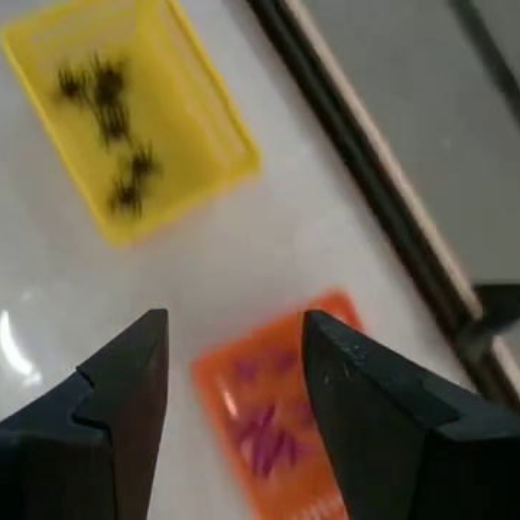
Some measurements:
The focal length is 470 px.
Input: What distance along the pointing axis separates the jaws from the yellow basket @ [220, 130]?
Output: 24.8 centimetres
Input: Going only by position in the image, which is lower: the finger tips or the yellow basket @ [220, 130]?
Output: the finger tips
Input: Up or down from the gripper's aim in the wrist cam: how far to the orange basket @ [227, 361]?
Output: 13.3 centimetres down
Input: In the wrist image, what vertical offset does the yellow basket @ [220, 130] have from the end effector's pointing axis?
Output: 2.3 centimetres up
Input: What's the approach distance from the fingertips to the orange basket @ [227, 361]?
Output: 19.5 centimetres
